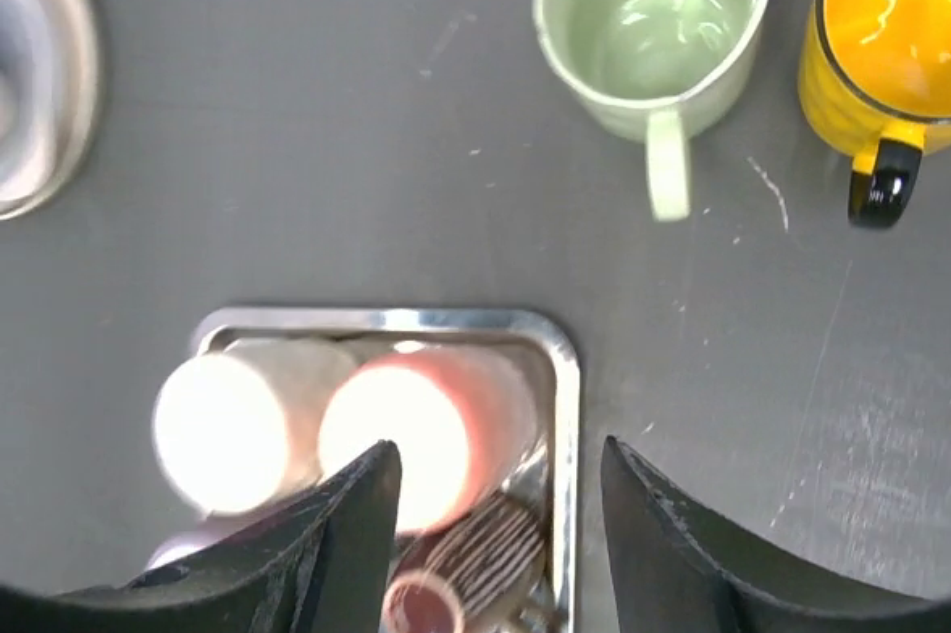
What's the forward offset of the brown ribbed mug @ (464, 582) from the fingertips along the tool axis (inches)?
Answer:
About 1.2 in along the axis.
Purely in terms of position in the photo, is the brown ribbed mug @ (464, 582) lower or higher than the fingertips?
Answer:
The brown ribbed mug @ (464, 582) is lower in the photo.
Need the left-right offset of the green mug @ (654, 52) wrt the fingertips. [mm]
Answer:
Close to 75 mm to the right.
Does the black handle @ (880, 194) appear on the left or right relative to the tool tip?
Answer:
Right.
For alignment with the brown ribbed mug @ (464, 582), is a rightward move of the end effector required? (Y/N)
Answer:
N
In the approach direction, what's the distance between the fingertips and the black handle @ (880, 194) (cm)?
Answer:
11.9 cm or so.
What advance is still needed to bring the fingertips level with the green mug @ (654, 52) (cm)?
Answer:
25.0 cm along the approach axis.
